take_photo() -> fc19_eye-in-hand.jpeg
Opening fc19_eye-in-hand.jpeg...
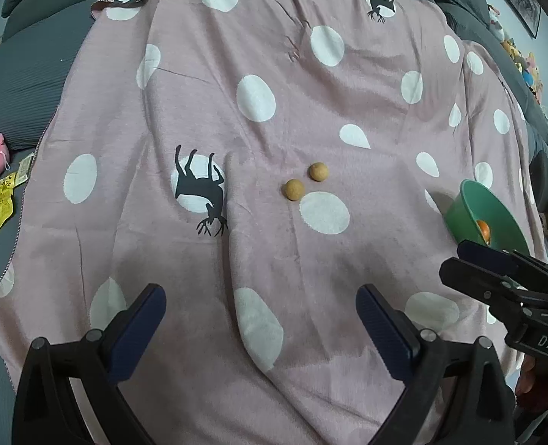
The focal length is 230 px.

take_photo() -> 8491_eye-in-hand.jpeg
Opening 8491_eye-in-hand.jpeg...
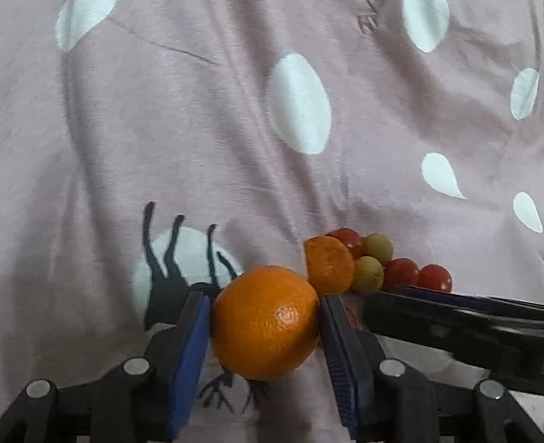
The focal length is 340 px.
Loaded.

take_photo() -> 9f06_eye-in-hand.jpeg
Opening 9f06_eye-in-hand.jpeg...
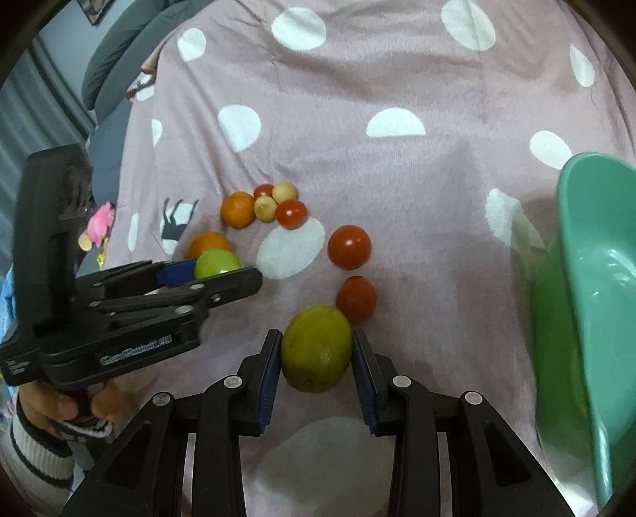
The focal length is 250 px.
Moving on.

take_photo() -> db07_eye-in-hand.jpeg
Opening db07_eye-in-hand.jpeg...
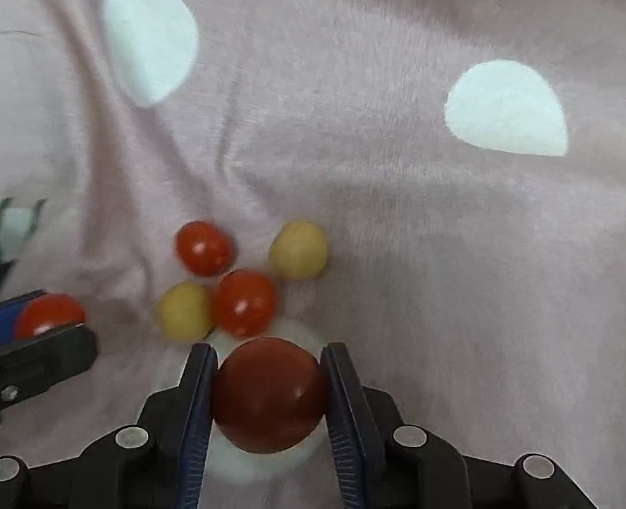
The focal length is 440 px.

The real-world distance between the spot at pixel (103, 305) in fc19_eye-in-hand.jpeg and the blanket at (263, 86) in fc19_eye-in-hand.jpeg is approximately 34.4 cm.
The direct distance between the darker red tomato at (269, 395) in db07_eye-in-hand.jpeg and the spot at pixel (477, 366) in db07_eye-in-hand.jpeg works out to 9.1 cm.
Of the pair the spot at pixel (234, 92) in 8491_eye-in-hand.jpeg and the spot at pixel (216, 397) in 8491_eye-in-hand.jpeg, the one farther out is the spot at pixel (234, 92) in 8491_eye-in-hand.jpeg.
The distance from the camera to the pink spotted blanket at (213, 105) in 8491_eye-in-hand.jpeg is 18.7 cm.
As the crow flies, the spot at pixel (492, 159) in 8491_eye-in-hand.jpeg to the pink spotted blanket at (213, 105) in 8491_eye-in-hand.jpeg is 36.7 cm.
